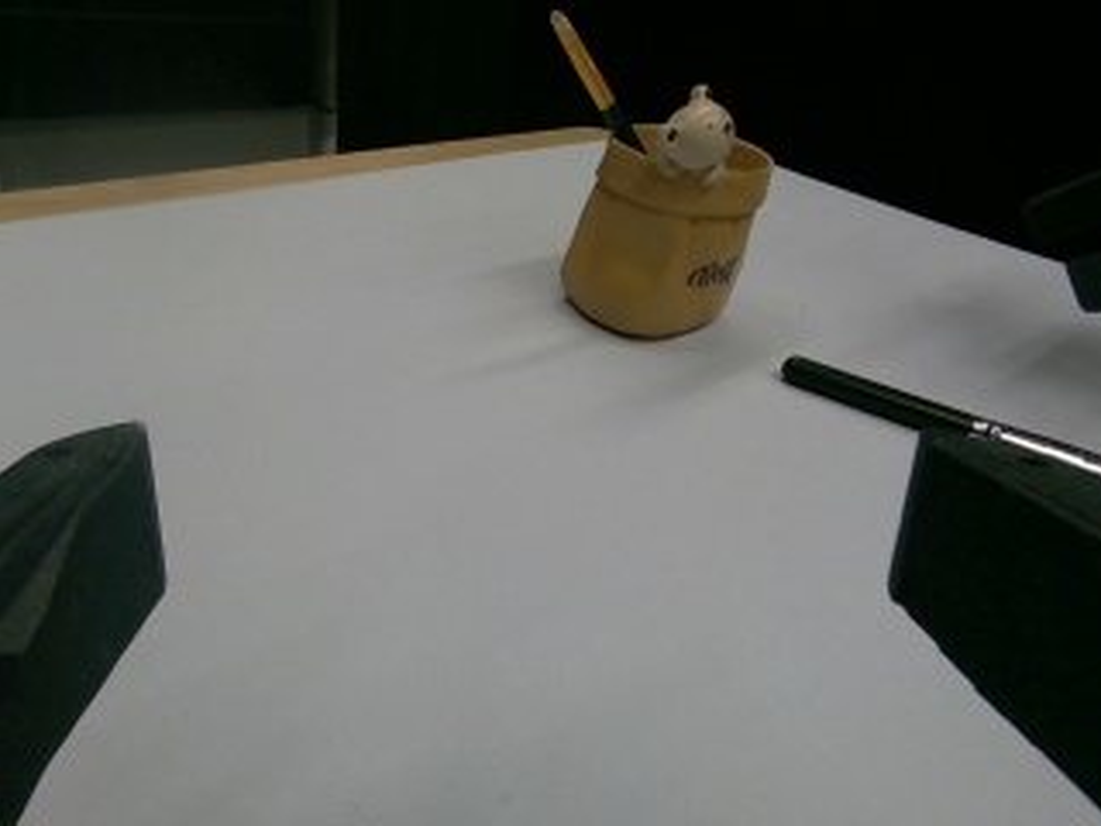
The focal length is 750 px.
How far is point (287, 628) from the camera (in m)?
0.191
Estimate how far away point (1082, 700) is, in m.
0.067
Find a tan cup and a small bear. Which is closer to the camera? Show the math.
Tan cup: pixel (662, 235), depth ~ 31.4 cm
Small bear: pixel (696, 135), depth ~ 28.4 cm
Depths: 28.4 < 31.4
Answer: small bear
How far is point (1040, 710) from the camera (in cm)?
7.2
